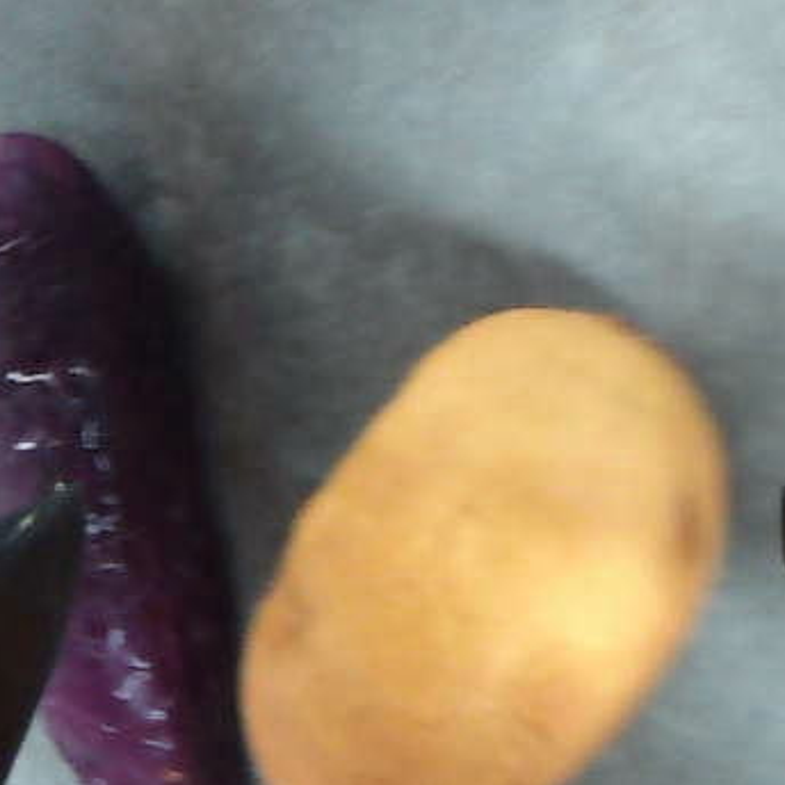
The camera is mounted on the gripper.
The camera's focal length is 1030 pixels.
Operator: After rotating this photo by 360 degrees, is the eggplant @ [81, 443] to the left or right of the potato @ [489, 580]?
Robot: Left
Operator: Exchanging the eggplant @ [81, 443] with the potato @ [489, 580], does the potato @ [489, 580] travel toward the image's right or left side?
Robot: Left
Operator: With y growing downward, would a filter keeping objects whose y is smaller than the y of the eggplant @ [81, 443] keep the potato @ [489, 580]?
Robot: No
